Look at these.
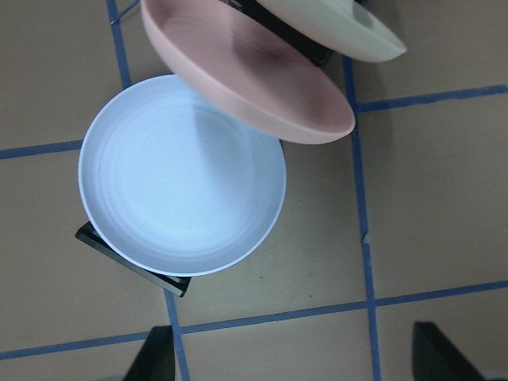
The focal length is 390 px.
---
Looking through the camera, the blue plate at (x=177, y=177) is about 43 centimeters away.
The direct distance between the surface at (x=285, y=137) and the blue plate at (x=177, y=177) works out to 20 centimeters.
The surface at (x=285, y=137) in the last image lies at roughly 27 centimeters from the camera.
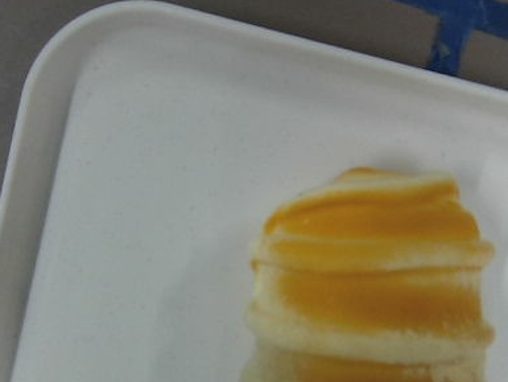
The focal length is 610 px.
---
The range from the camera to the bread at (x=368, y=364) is 15 centimeters.
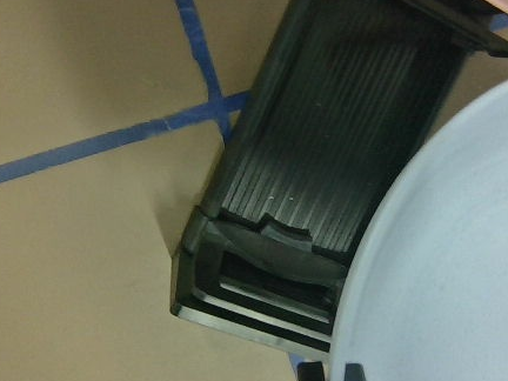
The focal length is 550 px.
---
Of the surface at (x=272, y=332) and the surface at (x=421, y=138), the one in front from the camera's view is the surface at (x=272, y=332).
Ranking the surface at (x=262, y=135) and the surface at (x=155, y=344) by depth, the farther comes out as the surface at (x=155, y=344).
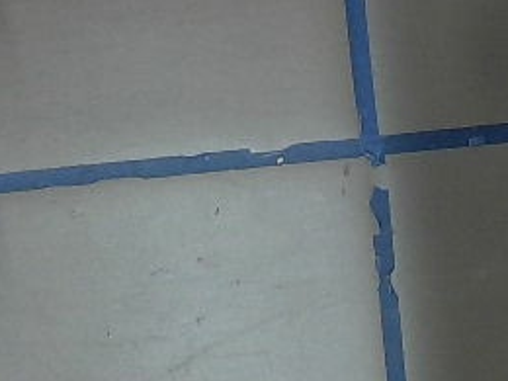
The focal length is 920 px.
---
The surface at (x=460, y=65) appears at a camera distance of 46 centimeters.
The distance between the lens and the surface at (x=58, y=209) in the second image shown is 18 centimeters.
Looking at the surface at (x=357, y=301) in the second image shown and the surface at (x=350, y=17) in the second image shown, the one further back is the surface at (x=350, y=17) in the second image shown.
